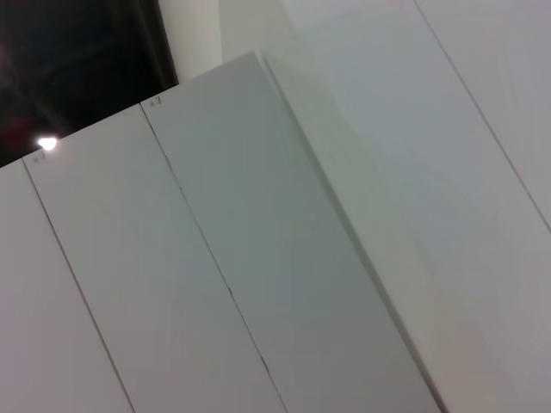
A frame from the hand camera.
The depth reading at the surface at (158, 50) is 3.60 m.
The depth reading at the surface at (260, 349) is 1.43 m.
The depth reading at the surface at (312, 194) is 1.49 m.
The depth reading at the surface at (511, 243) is 0.69 m.
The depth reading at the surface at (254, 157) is 1.51 m.
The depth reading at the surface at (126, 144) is 1.53 m.
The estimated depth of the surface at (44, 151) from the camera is 1.54 m.
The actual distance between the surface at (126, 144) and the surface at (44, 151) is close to 0.24 m.
